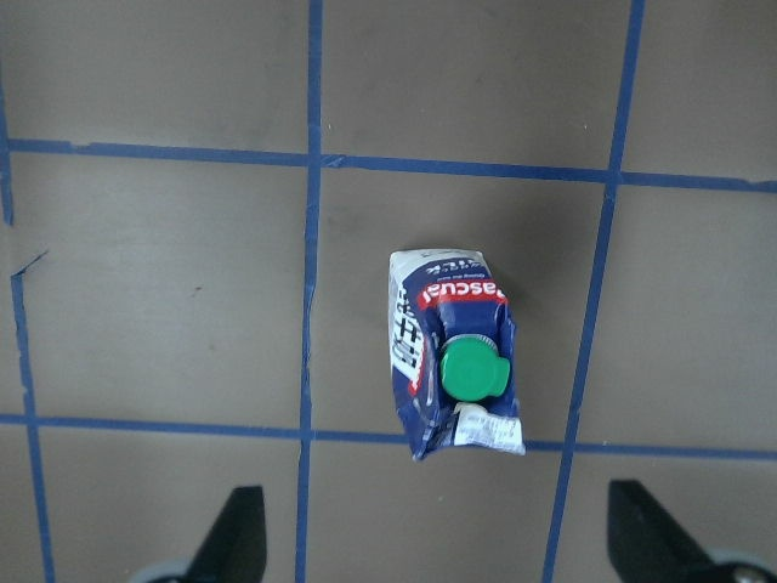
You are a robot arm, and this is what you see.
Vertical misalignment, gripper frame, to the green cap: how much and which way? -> up: 0.2 cm
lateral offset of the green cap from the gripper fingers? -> right: 3.1 cm
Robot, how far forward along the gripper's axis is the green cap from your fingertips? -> 12.6 cm
